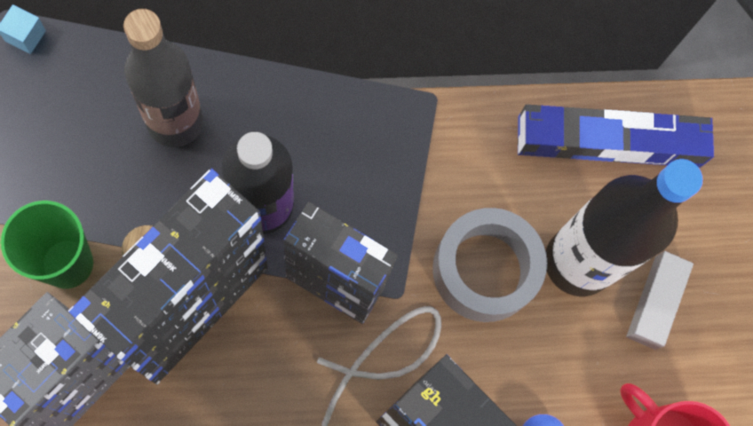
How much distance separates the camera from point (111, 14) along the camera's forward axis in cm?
159.7

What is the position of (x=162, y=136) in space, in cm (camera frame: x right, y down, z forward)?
(-21.8, -7.9, 103.6)

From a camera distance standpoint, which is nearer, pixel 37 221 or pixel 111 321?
pixel 111 321

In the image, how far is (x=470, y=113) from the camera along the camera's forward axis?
110.4 centimetres

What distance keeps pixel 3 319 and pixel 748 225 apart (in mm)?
784

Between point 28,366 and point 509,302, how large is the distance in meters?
0.45

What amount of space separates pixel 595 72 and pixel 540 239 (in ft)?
3.33

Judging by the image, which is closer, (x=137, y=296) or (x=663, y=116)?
(x=137, y=296)

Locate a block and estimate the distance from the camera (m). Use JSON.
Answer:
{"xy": [21, 29], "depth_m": 1.056}

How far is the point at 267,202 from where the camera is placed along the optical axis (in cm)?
94.0

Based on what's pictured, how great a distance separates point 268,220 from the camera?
3.283 ft

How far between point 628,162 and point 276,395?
1.483ft

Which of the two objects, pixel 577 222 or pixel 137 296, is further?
pixel 577 222

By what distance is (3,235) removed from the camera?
0.93 meters

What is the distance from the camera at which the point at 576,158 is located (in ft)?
3.60

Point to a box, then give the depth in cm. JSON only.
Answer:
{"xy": [336, 262], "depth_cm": 87.5}

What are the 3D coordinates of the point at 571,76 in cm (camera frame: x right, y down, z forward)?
(37.5, -26.3, 195.0)

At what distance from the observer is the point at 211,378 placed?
1010 millimetres

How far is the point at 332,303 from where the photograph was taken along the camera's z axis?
1023 millimetres
